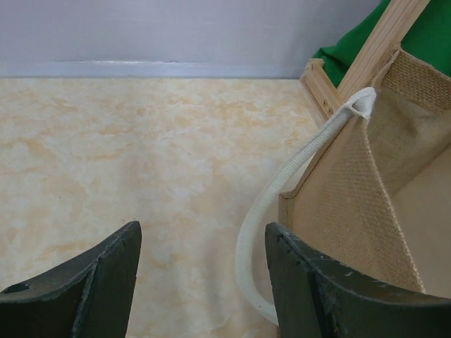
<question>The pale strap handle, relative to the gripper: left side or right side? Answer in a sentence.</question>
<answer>Relative to the end effector, the pale strap handle falls on the right.</answer>
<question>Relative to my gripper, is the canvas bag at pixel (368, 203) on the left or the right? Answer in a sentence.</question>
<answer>Relative to my fingers, the canvas bag is on my right.</answer>
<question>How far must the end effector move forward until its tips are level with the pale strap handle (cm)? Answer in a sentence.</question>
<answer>The fingertips would come level with the pale strap handle after a forward move of 11.0 centimeters.</answer>
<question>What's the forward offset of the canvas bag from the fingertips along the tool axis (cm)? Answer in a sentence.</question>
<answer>The approach depth from the fingertips to the canvas bag is about 3.9 centimeters.</answer>
